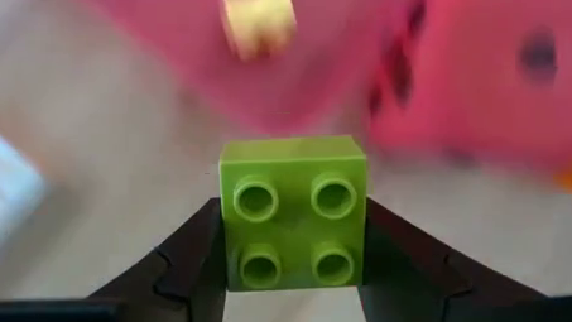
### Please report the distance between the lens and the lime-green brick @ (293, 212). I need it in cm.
About 9.0 cm

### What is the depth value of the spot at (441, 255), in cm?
About 7.5 cm

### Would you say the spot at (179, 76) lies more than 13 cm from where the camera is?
Yes

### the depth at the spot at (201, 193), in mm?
About 220 mm

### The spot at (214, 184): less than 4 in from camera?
No

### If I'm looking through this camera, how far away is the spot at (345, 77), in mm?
About 234 mm

